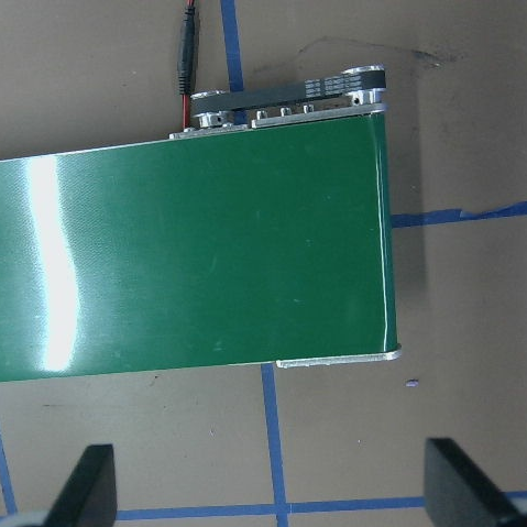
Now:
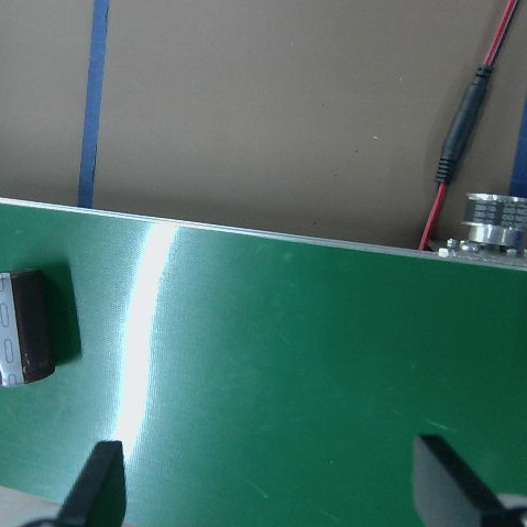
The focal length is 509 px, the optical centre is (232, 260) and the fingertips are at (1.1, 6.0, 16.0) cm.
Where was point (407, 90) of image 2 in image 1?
[145, 34]
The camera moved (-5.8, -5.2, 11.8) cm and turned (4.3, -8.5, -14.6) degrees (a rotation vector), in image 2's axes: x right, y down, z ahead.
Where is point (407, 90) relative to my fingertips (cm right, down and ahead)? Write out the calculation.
Match in image 1: (145, 34)
Lens distortion: small
With the camera's turn undone = (145, 34) rotated by (-4.3, 8.5, 14.6) degrees = (275, 75)
Disparity in x = 275 − 407 = -132 px
Pixels from centre = 275 − 232 = 43 px
Depth = (focal length × move right − pixels from centre × move ahead) ÷ disparity = (509 × (-5.8) − 43 × 11.8) ÷ (-132) = (-2952.2 − 507.4) ÷ (-132) = -3459.6 ÷ (-132) = 26.2 cm
Right of the camera = (x − centre x) × depth ÷ focal length = (407 − 232) × 26.2 ÷ 509 = 9.0 cm
Down from the camera = (y − centre y) × depth ÷ focal length = (90 − 260) × 26.2 ÷ 509 = -8.8 cm
From the fingertips = (right, down, depth) − fingertips = (9.0, -8.8, 26.2) − (1.1, 6.0, 16.0) = (7.9, -14.8, 10.2) cm
If I closed now, would that point be between the fingertips? no
